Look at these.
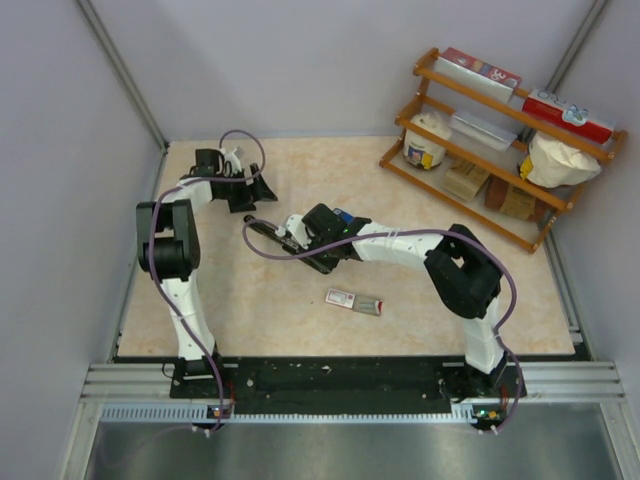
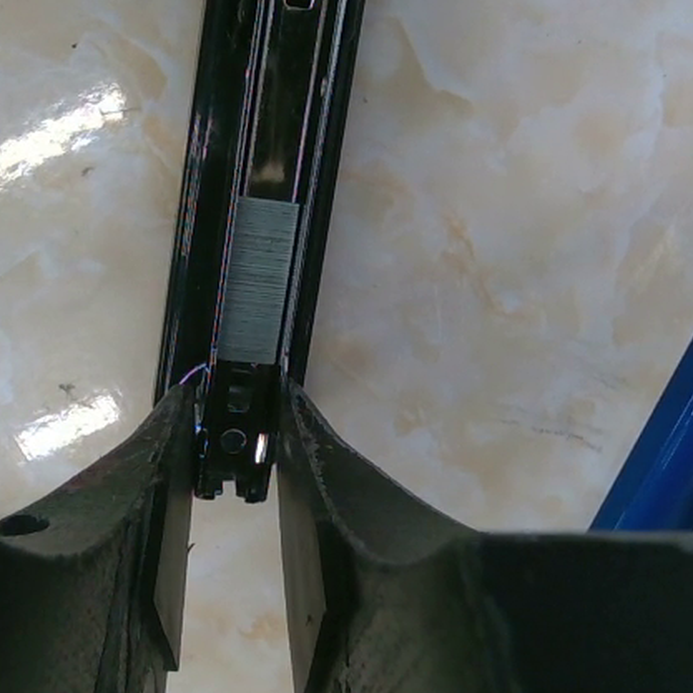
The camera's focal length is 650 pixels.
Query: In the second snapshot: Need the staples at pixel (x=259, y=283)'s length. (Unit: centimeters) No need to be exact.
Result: ~4 centimeters
